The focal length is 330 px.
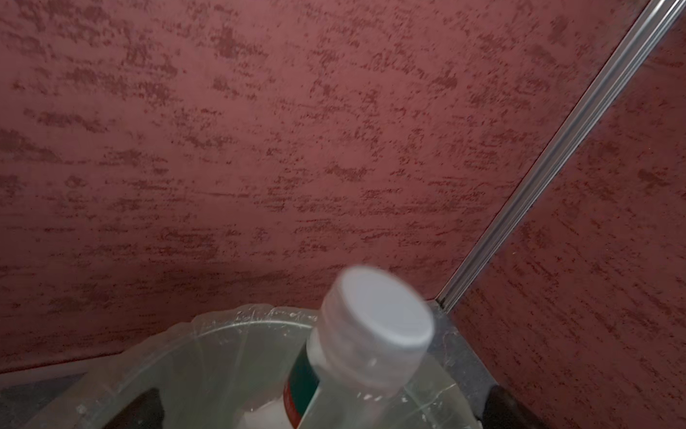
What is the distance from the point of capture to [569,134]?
25.34 inches

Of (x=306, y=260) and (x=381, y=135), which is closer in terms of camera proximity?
(x=381, y=135)

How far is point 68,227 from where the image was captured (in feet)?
1.08

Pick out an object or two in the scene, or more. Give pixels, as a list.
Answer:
- white-capped bottle (380, 325)

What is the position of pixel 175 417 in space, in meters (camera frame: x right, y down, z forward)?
(-0.134, 0.151, 0.249)

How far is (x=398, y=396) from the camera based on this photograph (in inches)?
10.73

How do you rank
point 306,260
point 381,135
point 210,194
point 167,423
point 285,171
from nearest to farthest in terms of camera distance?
1. point 167,423
2. point 210,194
3. point 285,171
4. point 381,135
5. point 306,260

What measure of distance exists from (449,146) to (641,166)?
0.33 meters

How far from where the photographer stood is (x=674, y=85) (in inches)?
21.63

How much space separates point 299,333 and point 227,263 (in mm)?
226

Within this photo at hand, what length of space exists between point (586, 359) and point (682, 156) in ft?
1.17

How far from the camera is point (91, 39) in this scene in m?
0.25

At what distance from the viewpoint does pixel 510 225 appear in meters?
0.74

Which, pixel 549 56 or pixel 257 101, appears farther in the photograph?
pixel 549 56

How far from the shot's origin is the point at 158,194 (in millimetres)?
351

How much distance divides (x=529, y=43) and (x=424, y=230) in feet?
1.05

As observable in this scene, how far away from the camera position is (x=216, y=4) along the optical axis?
0.27m

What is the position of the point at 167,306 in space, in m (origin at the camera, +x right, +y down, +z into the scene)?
(-0.256, 0.126, 0.458)
